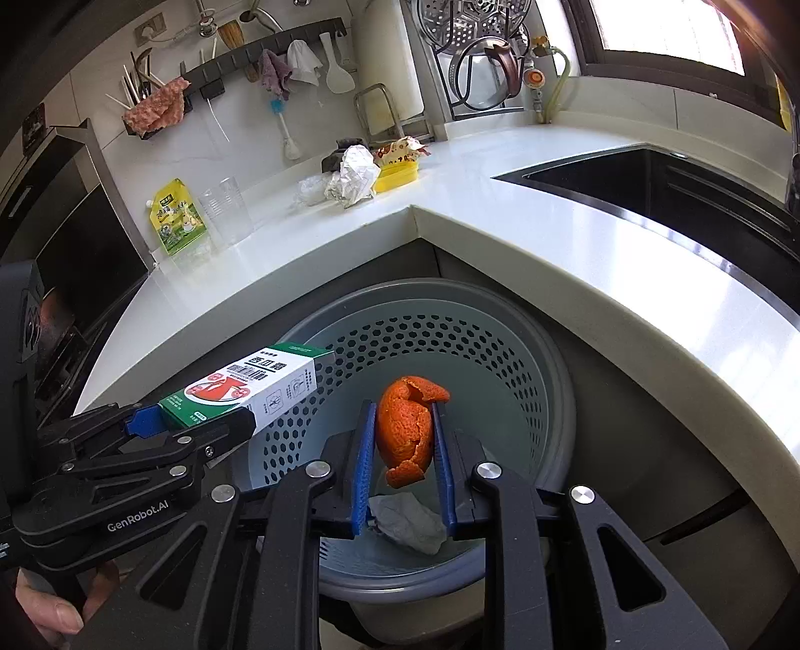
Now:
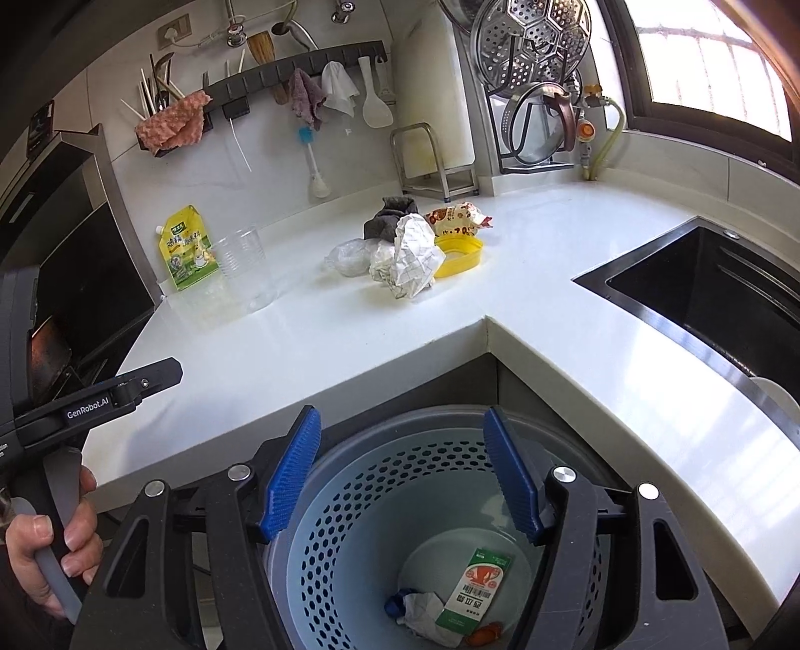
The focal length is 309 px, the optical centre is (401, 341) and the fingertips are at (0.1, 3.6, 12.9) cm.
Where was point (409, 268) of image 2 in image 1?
[351, 181]
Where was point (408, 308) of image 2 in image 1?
[352, 212]
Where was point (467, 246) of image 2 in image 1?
[407, 169]
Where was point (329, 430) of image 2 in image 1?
[287, 313]
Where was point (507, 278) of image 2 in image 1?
[436, 184]
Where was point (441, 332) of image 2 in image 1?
[373, 218]
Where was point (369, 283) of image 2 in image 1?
[327, 205]
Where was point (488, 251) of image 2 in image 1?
[426, 171]
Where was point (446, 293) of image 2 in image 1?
[384, 199]
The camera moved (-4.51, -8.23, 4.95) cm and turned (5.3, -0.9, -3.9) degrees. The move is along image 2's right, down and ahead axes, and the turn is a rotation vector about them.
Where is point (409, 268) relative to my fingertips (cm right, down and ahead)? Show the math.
In image 1: (351, 181)
Lens distortion: too large to triangulate
Depth by eye ≈ 26.0 cm
Right of the camera ≈ 0.7 cm
Down from the camera ≈ -6.3 cm
From the fingertips = (right, down, depth) - fingertips = (0.7, -6.3, 26.0) - (0.1, 3.6, 12.9) = (0.6, -9.9, 13.1) cm
Between the fingers? no
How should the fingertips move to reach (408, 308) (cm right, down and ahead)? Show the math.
In image 1: (352, 212)
Lens distortion: too large to triangulate
Depth by eye ≈ 26.7 cm
Right of the camera = (x - centre x) * depth / focal length = (408 - 401) * 26.7 / 309 = 0.6 cm
Down from the camera = (y - centre y) * depth / focal length = (308 - 341) * 26.7 / 309 = -2.9 cm
From the fingertips = (right, down, depth) - fingertips = (0.6, -2.9, 26.7) - (0.1, 3.6, 12.9) = (0.5, -6.5, 13.8) cm
Between the fingers? no
